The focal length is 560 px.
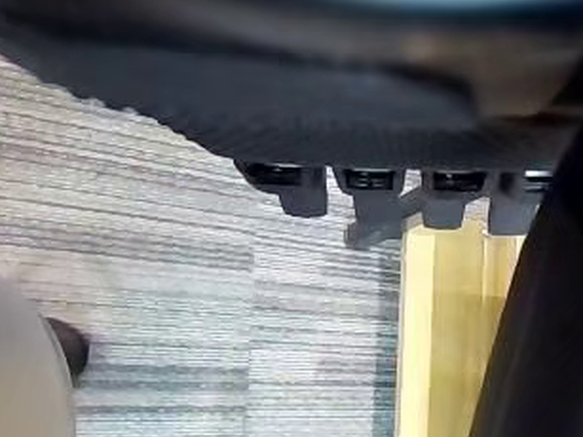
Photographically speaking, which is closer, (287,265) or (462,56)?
(462,56)

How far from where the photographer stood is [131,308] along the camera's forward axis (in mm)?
545

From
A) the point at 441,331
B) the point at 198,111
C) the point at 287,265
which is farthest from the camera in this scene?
the point at 287,265

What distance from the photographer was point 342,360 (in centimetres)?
58.1

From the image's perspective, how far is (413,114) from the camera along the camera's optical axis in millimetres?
52

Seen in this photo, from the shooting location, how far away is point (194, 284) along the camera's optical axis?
0.560 m

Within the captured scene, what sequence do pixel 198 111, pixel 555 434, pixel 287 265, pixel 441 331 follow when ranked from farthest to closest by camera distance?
pixel 287 265
pixel 441 331
pixel 198 111
pixel 555 434

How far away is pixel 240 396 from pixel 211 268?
0.125 meters

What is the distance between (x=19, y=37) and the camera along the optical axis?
56 millimetres

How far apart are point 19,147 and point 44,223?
65mm

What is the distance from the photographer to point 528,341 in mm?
45

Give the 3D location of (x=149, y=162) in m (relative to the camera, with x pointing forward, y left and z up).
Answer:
(0.568, 0.124, 0.048)

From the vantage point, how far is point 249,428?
55.0 centimetres

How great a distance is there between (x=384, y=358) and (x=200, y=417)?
0.192m

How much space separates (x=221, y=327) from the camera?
0.560 metres

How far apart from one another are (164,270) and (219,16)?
0.525 meters

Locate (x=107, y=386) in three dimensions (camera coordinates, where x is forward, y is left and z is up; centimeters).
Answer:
(53.1, 15.8, -14.9)

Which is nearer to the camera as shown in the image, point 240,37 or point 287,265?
point 240,37

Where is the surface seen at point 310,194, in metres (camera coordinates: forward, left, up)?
(0.112, -0.004, 0.005)

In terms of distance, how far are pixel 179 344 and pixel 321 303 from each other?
14.0 cm

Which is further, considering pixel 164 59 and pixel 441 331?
pixel 441 331

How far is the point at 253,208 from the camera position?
23.02 inches

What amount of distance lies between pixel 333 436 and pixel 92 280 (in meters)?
0.267
